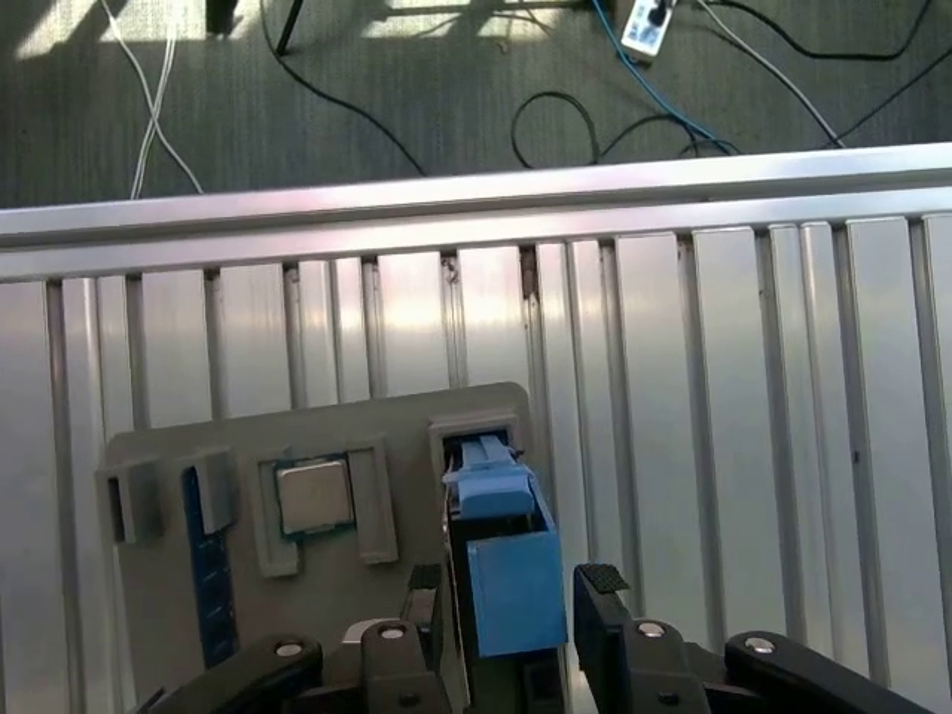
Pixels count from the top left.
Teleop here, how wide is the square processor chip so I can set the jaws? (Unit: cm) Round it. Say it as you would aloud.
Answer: Three centimetres.
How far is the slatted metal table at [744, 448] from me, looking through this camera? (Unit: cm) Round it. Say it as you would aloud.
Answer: Thirty centimetres.
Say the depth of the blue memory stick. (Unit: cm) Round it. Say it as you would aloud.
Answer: Twenty-seven centimetres.
